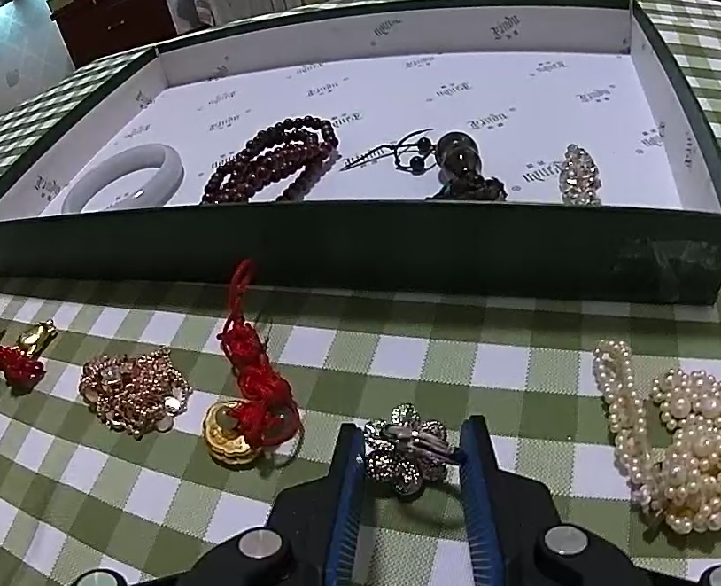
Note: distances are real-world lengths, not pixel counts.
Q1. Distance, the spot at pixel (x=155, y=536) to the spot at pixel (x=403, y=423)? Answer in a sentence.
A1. Going straight from the spot at pixel (x=155, y=536) to the spot at pixel (x=403, y=423) covers 2.9 inches.

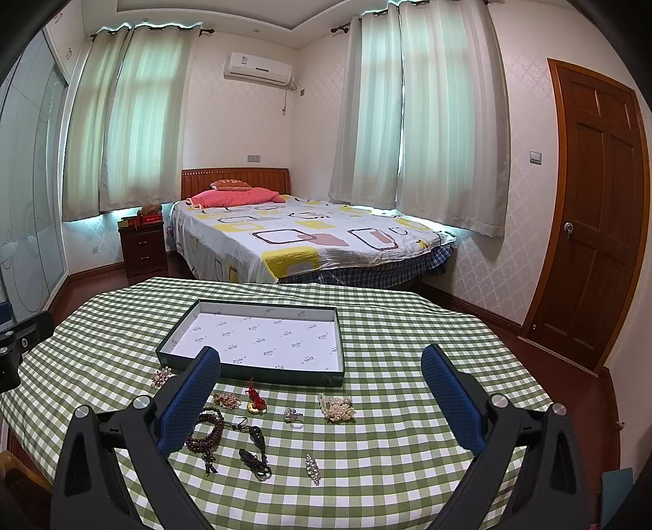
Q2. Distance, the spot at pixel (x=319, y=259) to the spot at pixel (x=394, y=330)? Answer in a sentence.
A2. Going straight from the spot at pixel (x=319, y=259) to the spot at pixel (x=394, y=330) covers 17.2 inches.

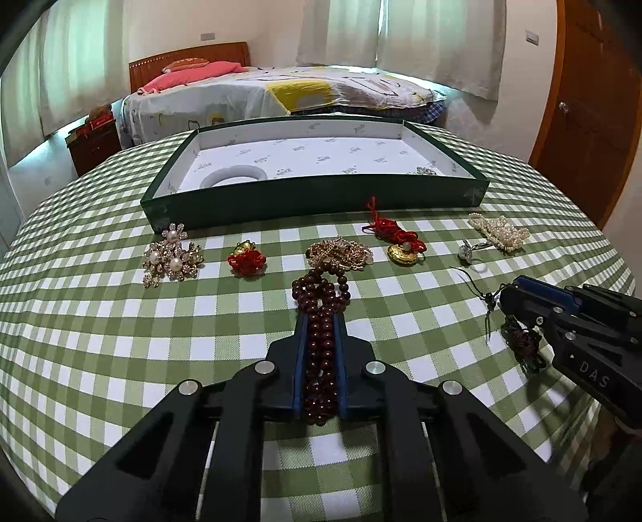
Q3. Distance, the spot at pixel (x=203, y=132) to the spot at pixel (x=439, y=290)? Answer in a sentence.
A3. Going straight from the spot at pixel (x=203, y=132) to the spot at pixel (x=439, y=290) covers 14.2 inches.

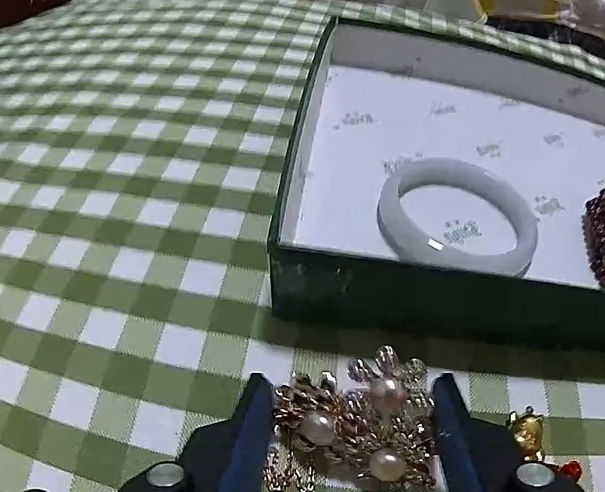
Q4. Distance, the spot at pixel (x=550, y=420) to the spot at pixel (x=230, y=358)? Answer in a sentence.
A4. Going straight from the spot at pixel (x=550, y=420) to the spot at pixel (x=230, y=358) covers 4.2 inches.

